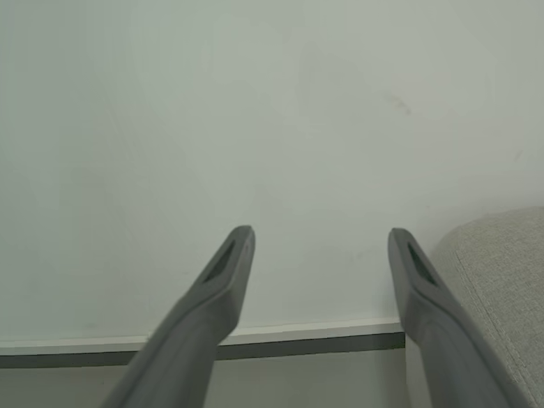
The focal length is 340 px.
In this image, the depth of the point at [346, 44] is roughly 39.4 cm.
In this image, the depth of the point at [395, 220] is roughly 48.0 cm.
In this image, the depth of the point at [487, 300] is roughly 23.8 cm.
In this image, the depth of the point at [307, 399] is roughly 53.7 cm.
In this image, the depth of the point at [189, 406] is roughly 6.9 cm.
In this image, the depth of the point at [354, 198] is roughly 47.5 cm.
